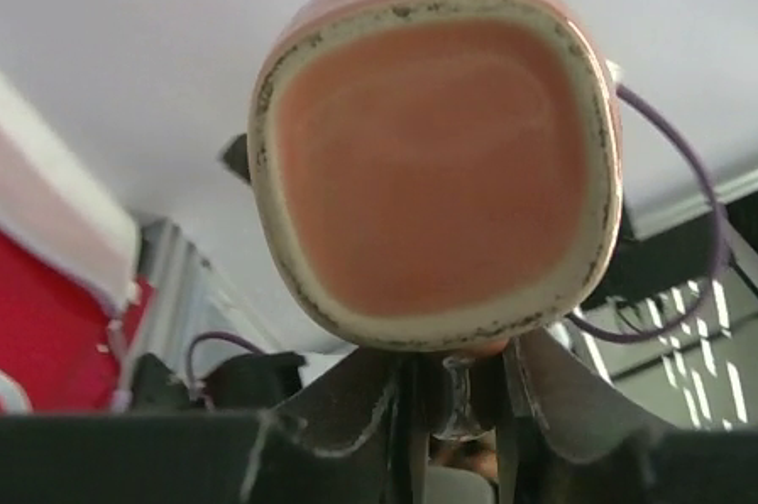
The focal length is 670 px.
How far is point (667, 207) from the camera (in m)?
0.929
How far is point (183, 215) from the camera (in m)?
0.780
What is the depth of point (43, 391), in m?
0.471
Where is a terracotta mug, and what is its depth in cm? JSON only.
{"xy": [435, 168], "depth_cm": 8.0}
